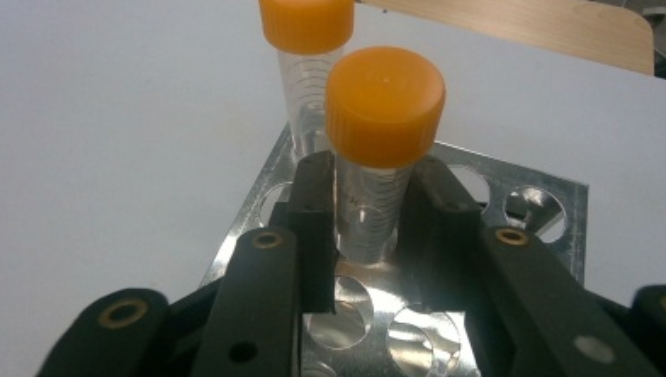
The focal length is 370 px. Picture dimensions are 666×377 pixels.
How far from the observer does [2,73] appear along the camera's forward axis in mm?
240

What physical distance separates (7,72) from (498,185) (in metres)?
0.30

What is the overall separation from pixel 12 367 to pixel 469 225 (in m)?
0.20

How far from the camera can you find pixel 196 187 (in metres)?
0.20

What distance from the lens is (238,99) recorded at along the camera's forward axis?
229 mm

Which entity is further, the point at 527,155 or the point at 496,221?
the point at 527,155

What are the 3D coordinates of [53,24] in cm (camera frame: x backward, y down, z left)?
(-26.2, -11.6, 19.7)

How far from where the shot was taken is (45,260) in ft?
0.59

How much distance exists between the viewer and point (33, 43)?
0.25 meters

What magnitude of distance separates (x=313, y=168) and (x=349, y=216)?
0.052ft

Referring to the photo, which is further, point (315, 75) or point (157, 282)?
point (157, 282)

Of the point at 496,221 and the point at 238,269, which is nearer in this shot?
the point at 238,269

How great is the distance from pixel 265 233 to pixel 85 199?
0.553ft

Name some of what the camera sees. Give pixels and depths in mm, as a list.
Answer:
- metal rack (524,208): 112 mm

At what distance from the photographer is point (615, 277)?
17.6 centimetres

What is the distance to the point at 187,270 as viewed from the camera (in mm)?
178

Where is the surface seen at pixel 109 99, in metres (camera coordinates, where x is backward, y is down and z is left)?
(-0.229, -0.055, 0.138)

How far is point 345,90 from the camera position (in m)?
0.06
